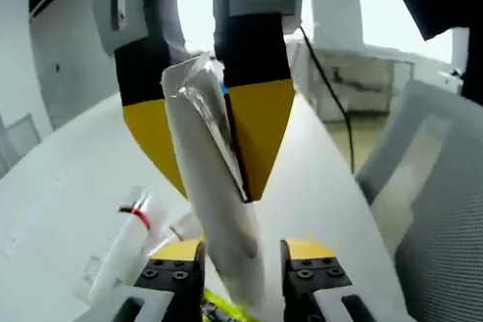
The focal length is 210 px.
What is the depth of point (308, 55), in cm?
173.3
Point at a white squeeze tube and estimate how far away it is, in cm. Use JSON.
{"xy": [214, 170], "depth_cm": 6.7}
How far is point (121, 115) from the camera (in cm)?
70.8
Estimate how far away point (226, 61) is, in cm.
6.1
